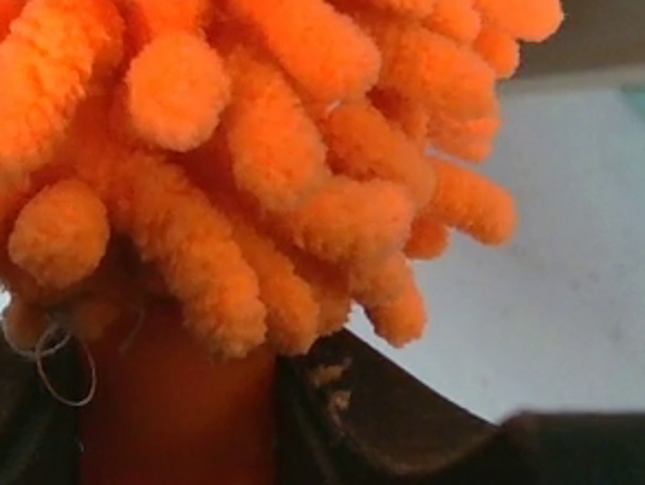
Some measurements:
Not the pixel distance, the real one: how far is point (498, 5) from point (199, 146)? Approximately 4.3 centimetres.
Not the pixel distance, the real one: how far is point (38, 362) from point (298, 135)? Approximately 3.7 centimetres.
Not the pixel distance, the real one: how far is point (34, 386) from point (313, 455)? Approximately 3.3 centimetres.
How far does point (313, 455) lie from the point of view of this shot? Approximately 6.7 centimetres.
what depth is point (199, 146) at Approximately 8.7 centimetres.
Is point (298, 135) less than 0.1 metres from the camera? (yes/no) Yes.
